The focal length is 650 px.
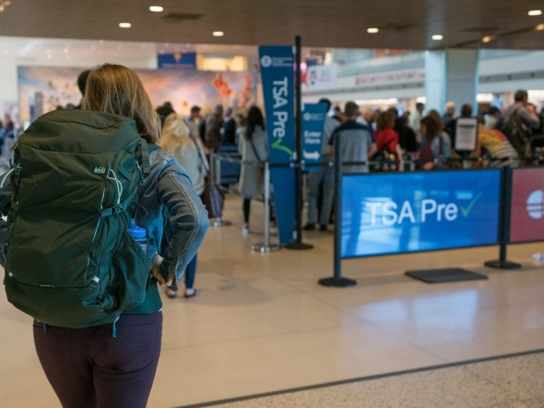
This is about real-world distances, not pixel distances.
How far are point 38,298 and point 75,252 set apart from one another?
17 centimetres

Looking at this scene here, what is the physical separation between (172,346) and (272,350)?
26.4 inches

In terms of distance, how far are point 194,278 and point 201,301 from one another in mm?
688

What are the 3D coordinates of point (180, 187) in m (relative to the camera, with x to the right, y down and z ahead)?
(-0.26, -0.05, 1.85)

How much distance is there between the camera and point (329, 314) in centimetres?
506

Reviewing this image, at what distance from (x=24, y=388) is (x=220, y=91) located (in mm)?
28976

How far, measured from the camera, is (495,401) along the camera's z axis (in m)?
3.47

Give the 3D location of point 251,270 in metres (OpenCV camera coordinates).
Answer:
(-0.21, 0.67, 6.63)

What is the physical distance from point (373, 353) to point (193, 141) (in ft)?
8.44

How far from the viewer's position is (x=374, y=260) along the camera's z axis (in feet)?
23.2

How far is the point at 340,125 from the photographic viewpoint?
344 inches

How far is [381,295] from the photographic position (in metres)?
5.62

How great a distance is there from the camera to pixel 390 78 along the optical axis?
3313 centimetres

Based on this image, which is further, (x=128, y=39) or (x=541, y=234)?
(x=128, y=39)

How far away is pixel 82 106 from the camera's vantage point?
1933 mm

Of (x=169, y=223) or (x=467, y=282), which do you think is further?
(x=467, y=282)

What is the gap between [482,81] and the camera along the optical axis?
1109 inches

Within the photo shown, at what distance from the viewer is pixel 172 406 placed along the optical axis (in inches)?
132

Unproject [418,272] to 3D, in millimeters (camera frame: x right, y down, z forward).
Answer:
(1413, 665, 6381)

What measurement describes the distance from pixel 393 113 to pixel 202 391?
21.3 feet

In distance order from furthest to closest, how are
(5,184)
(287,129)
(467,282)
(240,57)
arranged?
(240,57) > (287,129) > (467,282) > (5,184)

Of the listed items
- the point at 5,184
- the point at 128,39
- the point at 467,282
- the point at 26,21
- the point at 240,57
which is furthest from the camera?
the point at 240,57
